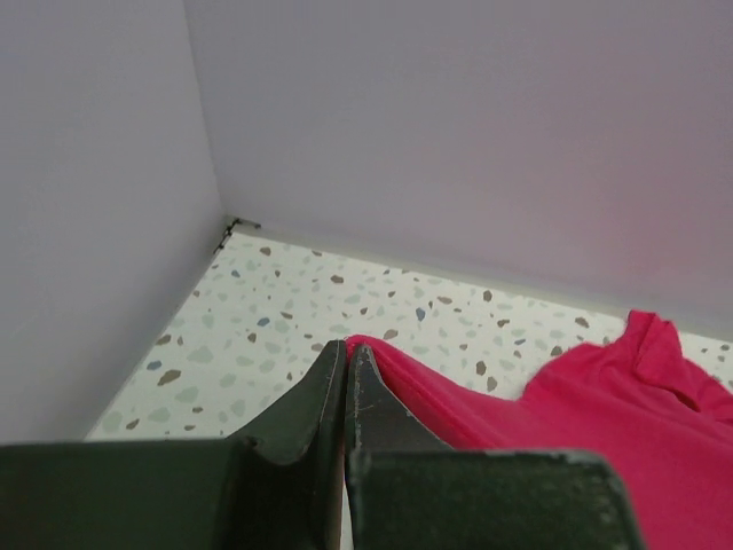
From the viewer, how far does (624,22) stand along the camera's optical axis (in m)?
0.401

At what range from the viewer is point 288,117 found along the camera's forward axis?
556mm

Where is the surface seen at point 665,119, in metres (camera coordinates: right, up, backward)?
(0.297, 0.161, -0.448)

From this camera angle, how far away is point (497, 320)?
584 mm

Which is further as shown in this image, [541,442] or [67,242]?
[541,442]

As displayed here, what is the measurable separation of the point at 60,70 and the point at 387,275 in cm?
41.7

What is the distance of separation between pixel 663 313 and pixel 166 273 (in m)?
0.670

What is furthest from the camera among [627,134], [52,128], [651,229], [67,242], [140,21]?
[651,229]

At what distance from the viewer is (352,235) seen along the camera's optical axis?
66.4 cm

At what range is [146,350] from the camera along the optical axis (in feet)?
1.696

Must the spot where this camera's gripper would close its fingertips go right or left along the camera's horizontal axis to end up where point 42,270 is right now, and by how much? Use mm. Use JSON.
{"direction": "left", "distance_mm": 281}

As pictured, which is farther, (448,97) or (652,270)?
(652,270)

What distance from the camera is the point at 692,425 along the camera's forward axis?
1.577ft

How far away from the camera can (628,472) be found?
447 millimetres

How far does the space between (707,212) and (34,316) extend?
69.7cm

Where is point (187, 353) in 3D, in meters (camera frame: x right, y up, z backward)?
(-0.217, -0.087, -0.516)

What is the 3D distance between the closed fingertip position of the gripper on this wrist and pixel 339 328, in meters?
0.411

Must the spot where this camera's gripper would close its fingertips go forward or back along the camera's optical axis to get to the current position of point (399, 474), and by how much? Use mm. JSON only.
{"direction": "back", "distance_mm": 116}

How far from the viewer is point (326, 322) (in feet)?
1.840

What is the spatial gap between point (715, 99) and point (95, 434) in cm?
69.2

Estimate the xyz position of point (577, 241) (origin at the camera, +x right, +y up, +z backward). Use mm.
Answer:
(264, 48, -574)

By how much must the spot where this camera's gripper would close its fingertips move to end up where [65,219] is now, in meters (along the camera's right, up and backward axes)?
(-0.270, 0.078, -0.251)

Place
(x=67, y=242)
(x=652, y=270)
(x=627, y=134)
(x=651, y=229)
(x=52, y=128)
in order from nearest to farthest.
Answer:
(x=52, y=128) < (x=67, y=242) < (x=627, y=134) < (x=651, y=229) < (x=652, y=270)

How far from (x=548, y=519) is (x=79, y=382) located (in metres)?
0.536

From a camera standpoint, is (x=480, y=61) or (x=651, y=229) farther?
(x=651, y=229)

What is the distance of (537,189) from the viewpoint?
0.538 meters

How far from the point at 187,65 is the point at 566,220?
0.496 metres
